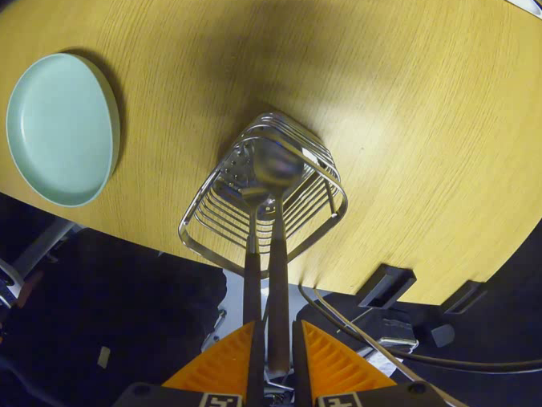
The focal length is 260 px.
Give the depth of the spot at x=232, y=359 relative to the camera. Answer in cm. Depth: 9.4 cm.
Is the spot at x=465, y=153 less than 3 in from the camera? no
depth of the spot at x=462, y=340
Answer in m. About 0.383 m from the camera.
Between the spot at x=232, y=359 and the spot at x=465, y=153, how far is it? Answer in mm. Looks like 264 mm.
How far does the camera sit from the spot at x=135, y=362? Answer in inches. About 11.1 in.
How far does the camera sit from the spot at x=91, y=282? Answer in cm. The depth is 37.6 cm.
